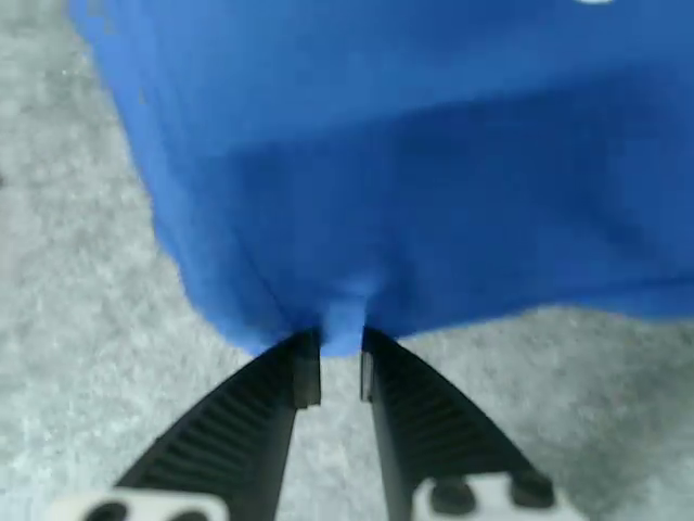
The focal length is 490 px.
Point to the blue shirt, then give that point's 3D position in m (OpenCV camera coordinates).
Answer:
(412, 162), at (0.018, -0.026, 0.130)

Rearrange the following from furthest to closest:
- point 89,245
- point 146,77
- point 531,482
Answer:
point 89,245, point 146,77, point 531,482

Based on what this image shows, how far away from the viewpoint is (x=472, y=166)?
5.08 inches

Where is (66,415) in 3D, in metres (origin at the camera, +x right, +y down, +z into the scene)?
(-0.094, 0.052, 0.166)

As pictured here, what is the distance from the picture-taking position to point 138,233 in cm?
14.2

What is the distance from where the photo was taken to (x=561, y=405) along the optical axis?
167 millimetres

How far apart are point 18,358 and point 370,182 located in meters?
0.125

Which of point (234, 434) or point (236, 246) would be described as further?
point (236, 246)

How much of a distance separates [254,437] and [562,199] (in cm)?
10.3

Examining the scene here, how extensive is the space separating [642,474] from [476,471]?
0.455 ft

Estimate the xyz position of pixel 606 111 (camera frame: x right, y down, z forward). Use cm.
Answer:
(7.0, -4.0, 13.2)

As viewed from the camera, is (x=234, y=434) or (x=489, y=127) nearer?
(x=234, y=434)

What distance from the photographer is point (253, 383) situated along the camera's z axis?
0.357 ft

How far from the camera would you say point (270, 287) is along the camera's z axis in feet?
0.462

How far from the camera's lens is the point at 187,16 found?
11.3cm

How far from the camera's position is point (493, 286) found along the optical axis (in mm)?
148

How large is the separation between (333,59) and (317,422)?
0.379 feet

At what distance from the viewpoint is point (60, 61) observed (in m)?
0.125
